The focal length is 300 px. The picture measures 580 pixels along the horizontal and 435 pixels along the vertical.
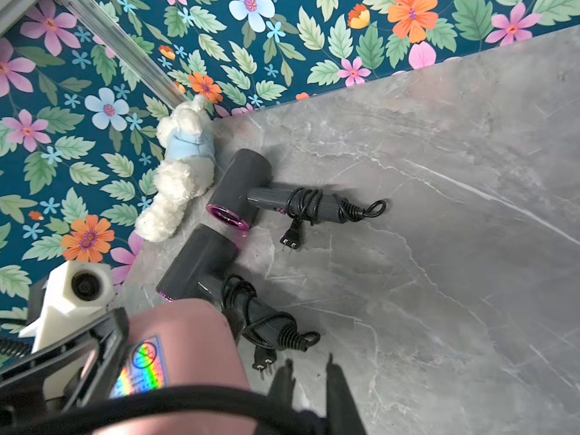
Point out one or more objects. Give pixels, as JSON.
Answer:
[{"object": "cord", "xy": [138, 409]}]

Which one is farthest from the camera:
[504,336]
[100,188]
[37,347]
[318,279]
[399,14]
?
[100,188]

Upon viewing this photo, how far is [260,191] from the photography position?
0.460m

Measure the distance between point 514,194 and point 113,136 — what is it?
763mm

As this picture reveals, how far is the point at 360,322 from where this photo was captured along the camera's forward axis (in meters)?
0.332

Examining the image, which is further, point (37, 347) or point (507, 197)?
point (507, 197)

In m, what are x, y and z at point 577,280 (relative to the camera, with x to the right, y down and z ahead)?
(0.246, 0.050, 0.246)

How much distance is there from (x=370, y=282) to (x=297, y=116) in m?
0.359

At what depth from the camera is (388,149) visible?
0.423 m

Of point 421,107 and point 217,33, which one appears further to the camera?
point 217,33

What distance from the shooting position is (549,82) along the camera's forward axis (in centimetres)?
33.7

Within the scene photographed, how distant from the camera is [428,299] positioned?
304 millimetres

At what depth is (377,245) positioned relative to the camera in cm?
36.4

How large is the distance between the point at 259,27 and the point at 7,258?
607 mm

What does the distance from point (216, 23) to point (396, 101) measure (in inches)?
14.06

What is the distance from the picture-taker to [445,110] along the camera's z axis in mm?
400

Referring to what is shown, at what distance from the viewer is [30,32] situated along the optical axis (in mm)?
569

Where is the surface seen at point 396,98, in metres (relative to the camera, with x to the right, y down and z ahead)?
(0.170, -0.176, 0.462)
